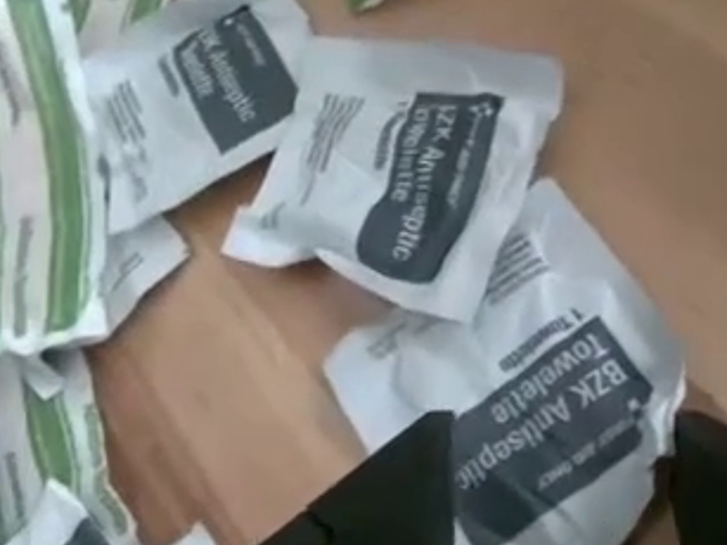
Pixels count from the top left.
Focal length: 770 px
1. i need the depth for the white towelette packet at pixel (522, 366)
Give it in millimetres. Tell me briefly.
About 116 mm.
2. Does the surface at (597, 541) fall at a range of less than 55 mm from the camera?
nope
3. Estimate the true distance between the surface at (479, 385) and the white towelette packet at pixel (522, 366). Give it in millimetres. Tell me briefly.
Estimated: 7 mm.
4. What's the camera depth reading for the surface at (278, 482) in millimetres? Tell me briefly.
Depth: 133 mm.
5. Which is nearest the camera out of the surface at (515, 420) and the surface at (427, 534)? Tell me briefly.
The surface at (427, 534) sits closer.
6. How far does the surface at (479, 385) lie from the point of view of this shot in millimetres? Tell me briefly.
Roughly 118 mm from the viewpoint.
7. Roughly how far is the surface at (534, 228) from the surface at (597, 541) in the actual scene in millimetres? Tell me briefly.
It comes to 50 mm.
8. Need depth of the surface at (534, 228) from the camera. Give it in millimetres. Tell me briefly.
Depth: 122 mm.
